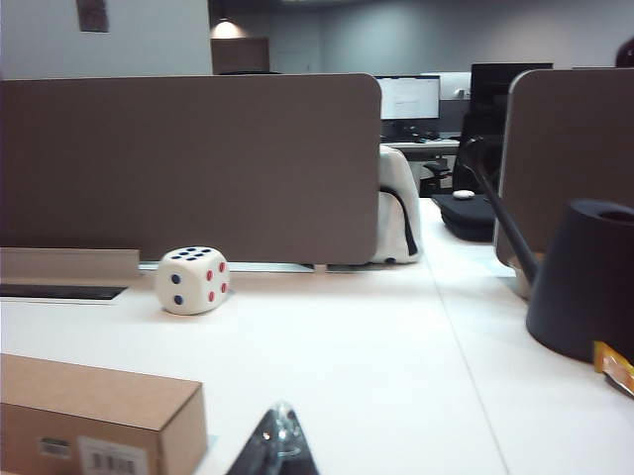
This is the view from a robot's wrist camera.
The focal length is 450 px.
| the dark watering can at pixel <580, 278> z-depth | 52 cm. |
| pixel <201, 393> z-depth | 38 cm. |
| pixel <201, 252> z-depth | 68 cm. |
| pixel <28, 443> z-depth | 36 cm. |
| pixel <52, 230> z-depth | 82 cm. |
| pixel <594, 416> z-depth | 43 cm. |
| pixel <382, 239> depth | 82 cm. |
